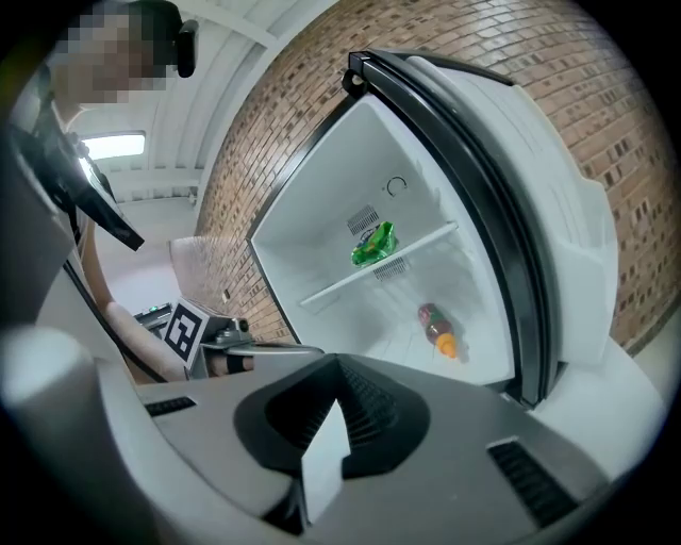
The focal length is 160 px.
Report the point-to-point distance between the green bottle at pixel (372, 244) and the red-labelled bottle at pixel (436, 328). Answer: Roughly 196mm.
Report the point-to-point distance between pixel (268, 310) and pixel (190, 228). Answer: Roughly 1780mm.
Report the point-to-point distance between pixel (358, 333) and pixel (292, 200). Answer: Roughly 392mm.
